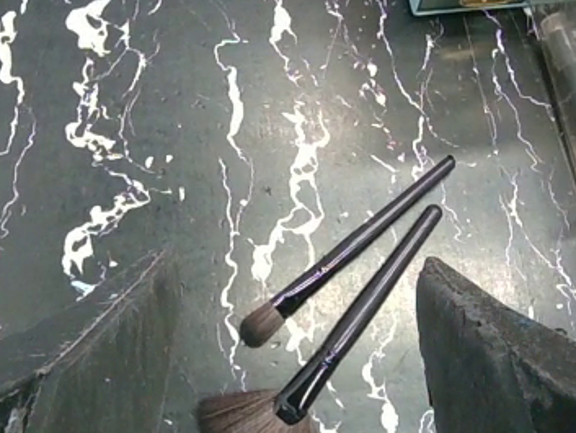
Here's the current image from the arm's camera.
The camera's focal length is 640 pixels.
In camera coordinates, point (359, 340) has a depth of 361 mm.
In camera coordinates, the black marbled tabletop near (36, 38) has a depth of 409 mm.
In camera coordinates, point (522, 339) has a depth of 93 mm.
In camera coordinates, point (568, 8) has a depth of 399 mm.
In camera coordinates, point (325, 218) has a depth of 382 mm.
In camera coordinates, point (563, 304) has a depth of 372 mm.
